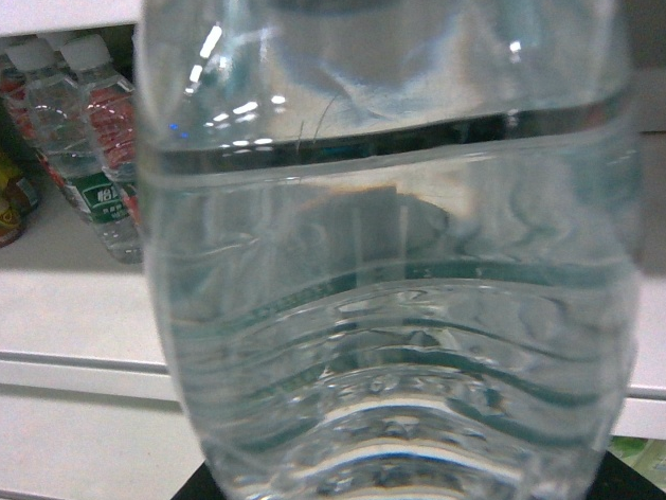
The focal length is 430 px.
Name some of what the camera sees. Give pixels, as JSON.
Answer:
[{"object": "clear ribbed water bottle", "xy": [388, 315]}]

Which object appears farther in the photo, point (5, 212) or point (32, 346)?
point (5, 212)

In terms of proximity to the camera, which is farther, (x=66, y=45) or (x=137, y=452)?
(x=137, y=452)

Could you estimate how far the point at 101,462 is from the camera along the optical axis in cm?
57.5

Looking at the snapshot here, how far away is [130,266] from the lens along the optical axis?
0.480 m

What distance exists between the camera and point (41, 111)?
14.98 inches

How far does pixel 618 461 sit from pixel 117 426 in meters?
0.694

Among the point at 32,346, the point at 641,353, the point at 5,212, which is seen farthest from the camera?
the point at 5,212

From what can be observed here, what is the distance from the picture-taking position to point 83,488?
0.552 meters

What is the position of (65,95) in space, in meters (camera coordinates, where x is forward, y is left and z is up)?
(0.376, 0.234, 0.135)

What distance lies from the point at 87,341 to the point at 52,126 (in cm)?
19.8

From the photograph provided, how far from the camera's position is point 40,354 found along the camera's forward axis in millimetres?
396

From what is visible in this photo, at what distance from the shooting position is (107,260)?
495mm

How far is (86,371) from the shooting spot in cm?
38.1

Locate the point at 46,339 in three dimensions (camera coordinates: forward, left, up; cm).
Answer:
(40.8, 27.5, -8.6)

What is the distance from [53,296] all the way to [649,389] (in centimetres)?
54.5

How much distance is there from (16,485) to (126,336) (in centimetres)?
37.1

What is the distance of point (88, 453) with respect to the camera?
58.7 cm
